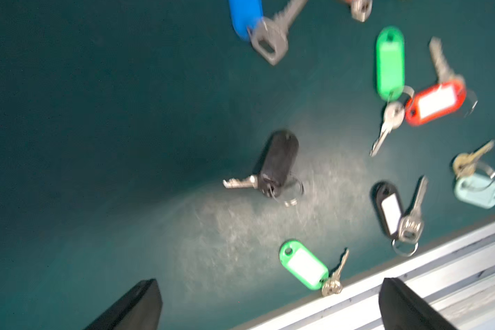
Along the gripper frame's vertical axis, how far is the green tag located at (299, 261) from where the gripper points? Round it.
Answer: 8 cm down
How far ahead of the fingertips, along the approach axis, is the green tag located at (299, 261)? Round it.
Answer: 7 cm
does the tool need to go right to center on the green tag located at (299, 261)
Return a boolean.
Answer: true
